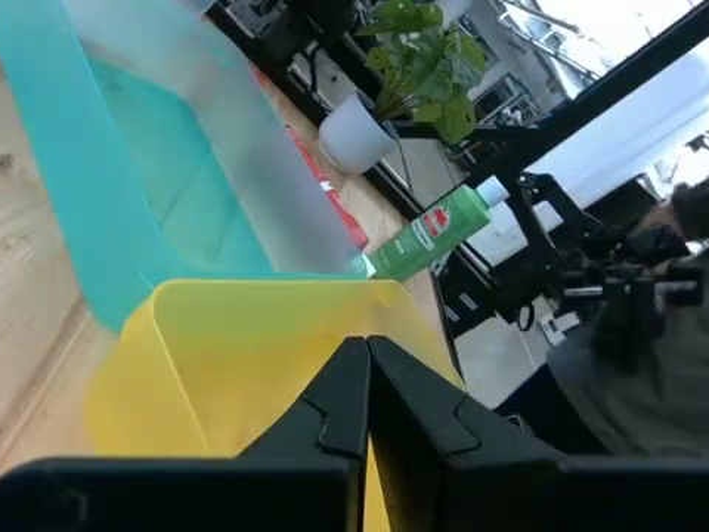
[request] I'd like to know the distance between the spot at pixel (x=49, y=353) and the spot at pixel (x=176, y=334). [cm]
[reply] about 5.4 centimeters
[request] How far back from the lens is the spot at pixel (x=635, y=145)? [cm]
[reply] about 297.4 centimeters
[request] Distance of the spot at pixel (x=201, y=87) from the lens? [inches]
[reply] about 16.7 inches
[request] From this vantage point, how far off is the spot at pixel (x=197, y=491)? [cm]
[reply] about 3.4 centimeters
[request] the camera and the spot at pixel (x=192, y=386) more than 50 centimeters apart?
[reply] no
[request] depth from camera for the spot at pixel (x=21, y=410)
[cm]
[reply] about 17.6 centimeters
